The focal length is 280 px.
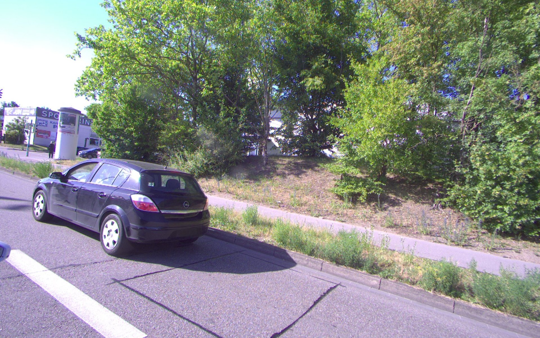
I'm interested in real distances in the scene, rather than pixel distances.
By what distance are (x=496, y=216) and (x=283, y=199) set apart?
677 cm

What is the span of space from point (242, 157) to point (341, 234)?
383 inches

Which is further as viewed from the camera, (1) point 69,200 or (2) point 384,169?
(2) point 384,169

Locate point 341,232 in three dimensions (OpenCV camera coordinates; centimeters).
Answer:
(170, 130, 672)

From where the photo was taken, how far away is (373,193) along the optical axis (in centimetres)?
1099

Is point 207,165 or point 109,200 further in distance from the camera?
point 207,165

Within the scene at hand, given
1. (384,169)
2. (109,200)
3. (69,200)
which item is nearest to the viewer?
(109,200)

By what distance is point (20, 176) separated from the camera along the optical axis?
12.4 m

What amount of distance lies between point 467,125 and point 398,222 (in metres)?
3.46

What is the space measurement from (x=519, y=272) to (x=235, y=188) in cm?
983

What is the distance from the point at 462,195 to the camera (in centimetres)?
819

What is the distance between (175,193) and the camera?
449 cm

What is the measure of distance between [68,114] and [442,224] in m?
25.5

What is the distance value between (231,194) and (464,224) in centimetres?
843

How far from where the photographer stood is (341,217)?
9.36m

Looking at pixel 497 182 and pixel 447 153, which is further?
pixel 447 153

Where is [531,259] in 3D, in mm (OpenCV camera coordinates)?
(6323, 1933, 6755)

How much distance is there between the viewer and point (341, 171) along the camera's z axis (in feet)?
34.0

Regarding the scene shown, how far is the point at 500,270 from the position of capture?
5.64m

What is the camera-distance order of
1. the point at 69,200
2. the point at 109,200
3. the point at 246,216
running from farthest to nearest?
the point at 246,216
the point at 69,200
the point at 109,200

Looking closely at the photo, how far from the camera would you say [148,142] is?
17548 millimetres

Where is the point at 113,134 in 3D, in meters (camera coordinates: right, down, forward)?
(-10.07, -2.58, 17.75)

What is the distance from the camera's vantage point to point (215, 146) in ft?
49.8
